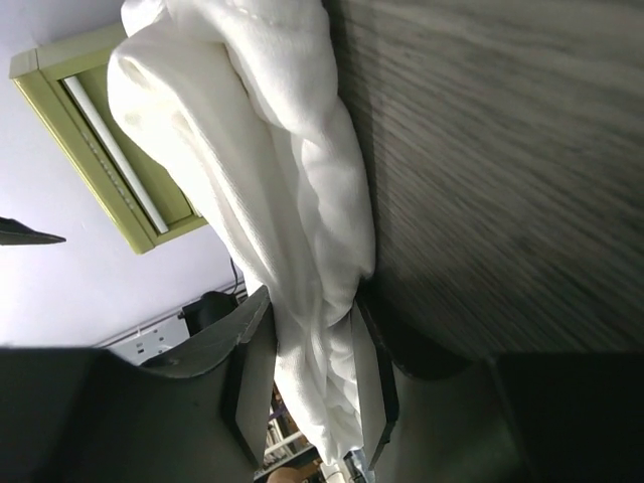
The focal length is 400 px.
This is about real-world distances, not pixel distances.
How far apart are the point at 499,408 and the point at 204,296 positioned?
1.883ft

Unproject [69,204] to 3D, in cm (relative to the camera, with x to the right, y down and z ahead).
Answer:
(-44.6, -6.4, 68.7)

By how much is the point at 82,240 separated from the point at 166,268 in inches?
7.02

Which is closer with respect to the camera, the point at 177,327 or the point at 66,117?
the point at 66,117

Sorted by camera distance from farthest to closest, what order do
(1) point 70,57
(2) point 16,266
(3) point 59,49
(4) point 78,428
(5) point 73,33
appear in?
1. (2) point 16,266
2. (5) point 73,33
3. (3) point 59,49
4. (1) point 70,57
5. (4) point 78,428

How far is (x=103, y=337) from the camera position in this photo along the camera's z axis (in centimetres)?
90.3

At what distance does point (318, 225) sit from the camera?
0.379 feet

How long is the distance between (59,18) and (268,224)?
613 mm

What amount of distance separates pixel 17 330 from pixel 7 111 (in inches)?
18.29

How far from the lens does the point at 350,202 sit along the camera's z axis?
0.109m

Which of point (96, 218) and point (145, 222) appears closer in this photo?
point (145, 222)

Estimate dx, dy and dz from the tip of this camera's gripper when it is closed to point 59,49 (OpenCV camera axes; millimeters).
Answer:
(-323, -255, 333)

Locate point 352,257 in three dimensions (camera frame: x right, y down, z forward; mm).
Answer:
(9, 5, 120)

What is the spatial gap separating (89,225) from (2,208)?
5.04 inches

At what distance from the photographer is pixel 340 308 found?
112 mm

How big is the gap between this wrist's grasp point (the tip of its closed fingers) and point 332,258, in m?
0.033

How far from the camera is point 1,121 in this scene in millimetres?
571

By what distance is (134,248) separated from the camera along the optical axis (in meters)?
0.593

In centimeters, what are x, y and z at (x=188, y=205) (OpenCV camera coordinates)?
(-20.8, -5.5, 60.8)

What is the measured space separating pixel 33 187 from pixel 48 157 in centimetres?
6.2

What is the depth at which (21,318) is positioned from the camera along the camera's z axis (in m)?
0.781

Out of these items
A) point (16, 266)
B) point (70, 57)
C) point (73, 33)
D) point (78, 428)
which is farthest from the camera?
point (16, 266)

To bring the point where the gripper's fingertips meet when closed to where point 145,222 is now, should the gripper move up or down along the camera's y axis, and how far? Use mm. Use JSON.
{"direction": "up", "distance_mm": 45}

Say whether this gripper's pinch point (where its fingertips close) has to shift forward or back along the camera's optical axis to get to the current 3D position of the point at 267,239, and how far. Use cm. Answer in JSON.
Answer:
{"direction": "back", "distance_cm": 3.8}

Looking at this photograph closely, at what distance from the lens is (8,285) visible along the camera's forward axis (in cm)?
72.9

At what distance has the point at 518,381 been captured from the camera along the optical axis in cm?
3.3

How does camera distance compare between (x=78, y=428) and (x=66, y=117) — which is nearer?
(x=78, y=428)
